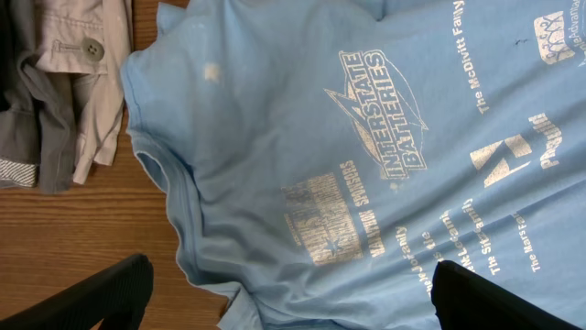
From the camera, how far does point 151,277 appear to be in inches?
3.75

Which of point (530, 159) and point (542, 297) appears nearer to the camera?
point (530, 159)

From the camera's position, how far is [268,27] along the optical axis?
24.1 centimetres

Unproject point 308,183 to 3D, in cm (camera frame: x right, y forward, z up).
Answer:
(1.3, 26.9, -1.6)

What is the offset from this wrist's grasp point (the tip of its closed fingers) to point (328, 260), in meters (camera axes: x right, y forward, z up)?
(0.034, 0.191, -0.057)

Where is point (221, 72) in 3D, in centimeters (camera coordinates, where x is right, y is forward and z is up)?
(-6.2, 25.2, 7.9)

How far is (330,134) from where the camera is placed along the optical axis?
10.13 inches

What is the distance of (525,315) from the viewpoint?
6.1cm

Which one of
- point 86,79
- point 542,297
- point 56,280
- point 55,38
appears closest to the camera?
point 55,38

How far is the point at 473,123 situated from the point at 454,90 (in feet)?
0.107

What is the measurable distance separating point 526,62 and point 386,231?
0.177m

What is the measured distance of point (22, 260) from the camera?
315 mm

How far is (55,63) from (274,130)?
169mm

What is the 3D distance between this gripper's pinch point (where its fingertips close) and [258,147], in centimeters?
18.0

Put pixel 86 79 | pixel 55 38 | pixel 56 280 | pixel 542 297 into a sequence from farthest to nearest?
pixel 56 280, pixel 542 297, pixel 86 79, pixel 55 38

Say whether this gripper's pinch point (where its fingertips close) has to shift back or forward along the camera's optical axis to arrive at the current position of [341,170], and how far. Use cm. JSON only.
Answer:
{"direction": "forward", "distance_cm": 16.9}

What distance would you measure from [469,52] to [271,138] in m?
0.174

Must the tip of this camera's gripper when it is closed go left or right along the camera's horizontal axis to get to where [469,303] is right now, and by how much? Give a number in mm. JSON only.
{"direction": "right", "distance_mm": 47}

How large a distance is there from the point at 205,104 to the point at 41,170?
140mm

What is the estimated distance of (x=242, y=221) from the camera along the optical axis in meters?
0.283

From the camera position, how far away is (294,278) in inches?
11.51

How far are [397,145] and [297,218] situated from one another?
112 millimetres

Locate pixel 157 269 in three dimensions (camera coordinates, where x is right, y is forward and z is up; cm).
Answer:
(-14.0, 30.5, -10.7)

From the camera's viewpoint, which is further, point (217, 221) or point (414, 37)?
point (217, 221)

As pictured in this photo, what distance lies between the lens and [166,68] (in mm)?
255

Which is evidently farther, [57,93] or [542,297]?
[542,297]

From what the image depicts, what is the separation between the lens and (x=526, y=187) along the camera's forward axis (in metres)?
0.255
